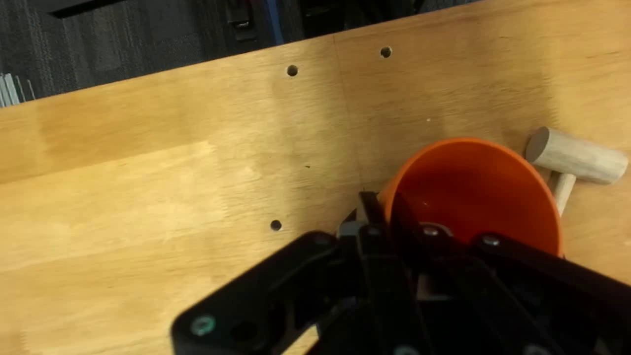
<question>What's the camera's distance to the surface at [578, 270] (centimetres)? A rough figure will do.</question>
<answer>11 centimeters</answer>
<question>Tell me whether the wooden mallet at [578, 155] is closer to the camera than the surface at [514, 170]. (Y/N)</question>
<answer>N</answer>
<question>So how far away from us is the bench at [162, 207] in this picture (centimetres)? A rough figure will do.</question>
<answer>32 centimeters</answer>
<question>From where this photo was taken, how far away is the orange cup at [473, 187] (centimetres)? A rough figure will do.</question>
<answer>20 centimeters</answer>
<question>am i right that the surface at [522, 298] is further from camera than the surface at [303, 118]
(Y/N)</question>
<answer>N</answer>
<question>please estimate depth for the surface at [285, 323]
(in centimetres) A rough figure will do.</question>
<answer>10 centimeters</answer>
